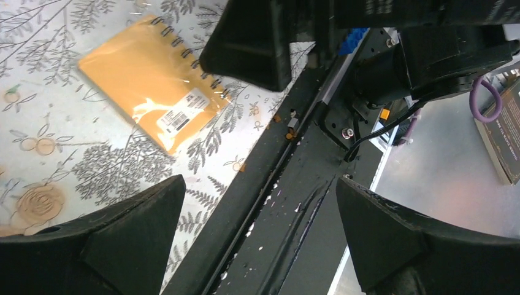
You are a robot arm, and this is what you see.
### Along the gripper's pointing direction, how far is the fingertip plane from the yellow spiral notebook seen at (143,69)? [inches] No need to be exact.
~5 in

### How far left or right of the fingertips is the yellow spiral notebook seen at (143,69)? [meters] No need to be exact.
0.10 m left

